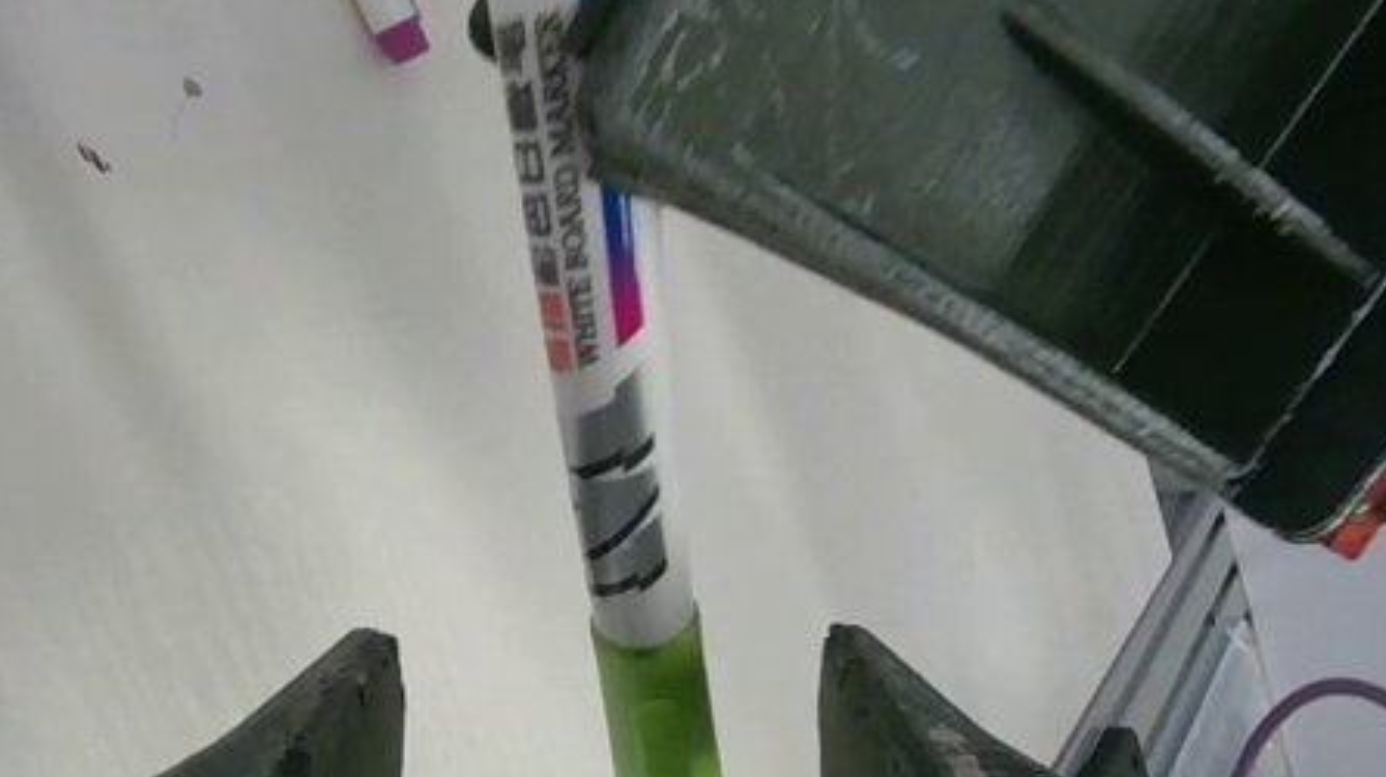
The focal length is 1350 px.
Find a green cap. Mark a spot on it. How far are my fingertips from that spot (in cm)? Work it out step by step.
Where the fingertips would meet: pixel (610, 654), depth ≈ 14.9 cm
Green cap: pixel (657, 747), depth ≈ 13.7 cm
Forward = object depth - fingertip depth = 13.7 - 14.9 = -1.2 cm
Right of the fingertips ≈ 0.5 cm
Down from the fingertips ≈ 0.8 cm
Total distance = √(forward² + right² + down²) = √((-1.2)² + 0.5² + 0.8²) = 1.5 cm
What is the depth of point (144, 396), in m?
0.229
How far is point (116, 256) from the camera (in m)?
0.228
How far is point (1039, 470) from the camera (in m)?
0.518
